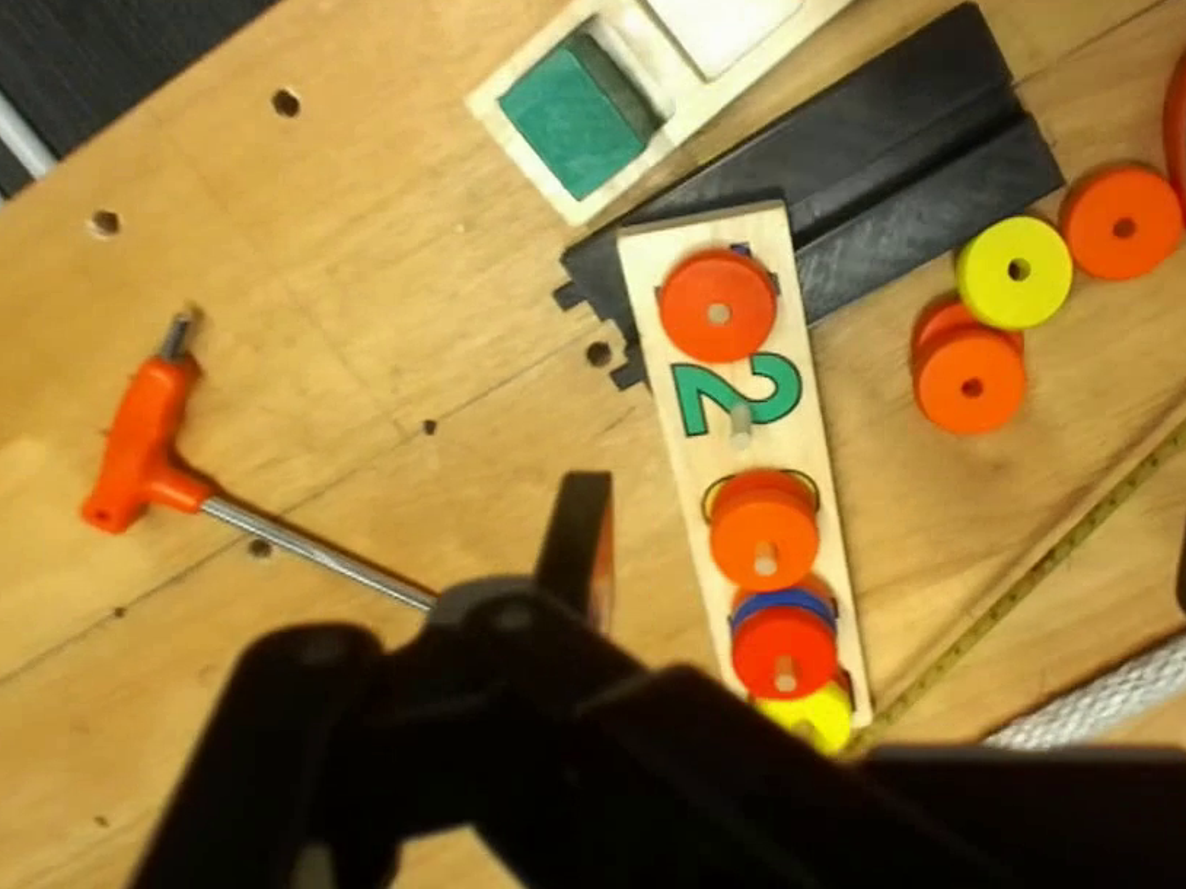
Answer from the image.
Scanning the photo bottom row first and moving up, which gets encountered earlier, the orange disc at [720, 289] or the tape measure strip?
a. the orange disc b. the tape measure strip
b
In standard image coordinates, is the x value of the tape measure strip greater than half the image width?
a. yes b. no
a
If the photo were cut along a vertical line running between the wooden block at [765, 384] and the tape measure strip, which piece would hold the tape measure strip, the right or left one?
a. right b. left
a
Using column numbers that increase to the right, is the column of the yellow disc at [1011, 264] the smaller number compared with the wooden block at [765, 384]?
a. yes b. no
b
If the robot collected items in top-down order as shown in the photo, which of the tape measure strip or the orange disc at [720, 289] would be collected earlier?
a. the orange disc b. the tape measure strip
a
